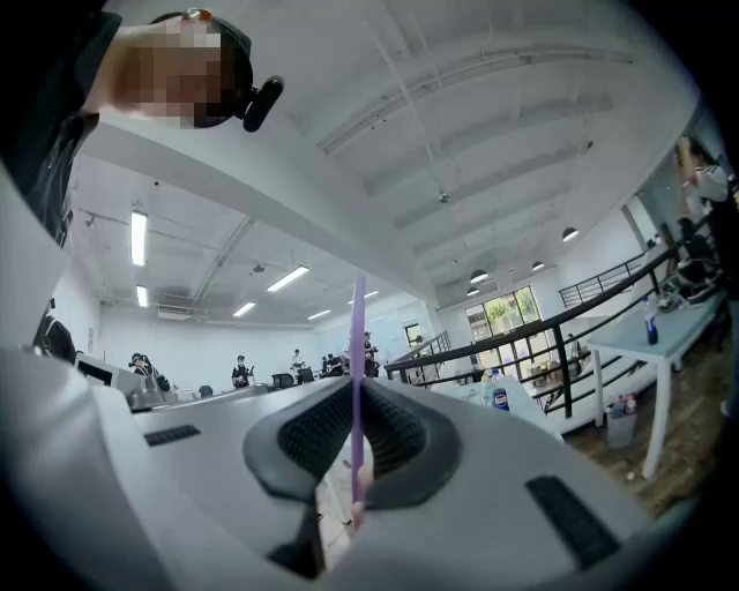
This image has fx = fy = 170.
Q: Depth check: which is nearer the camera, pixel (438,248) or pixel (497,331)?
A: The nearer to the camera, of pixel (438,248) and pixel (497,331), is pixel (438,248).
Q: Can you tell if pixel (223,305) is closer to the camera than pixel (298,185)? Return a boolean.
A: False
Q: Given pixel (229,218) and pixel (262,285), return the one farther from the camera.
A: Of pixel (229,218) and pixel (262,285), the camera is farther from pixel (262,285).
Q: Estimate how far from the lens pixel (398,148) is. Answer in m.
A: Pixel (398,148) is at a depth of 2.1 m.
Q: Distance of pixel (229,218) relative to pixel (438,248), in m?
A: As the crow flies, pixel (438,248) to pixel (229,218) is 5.3 m.
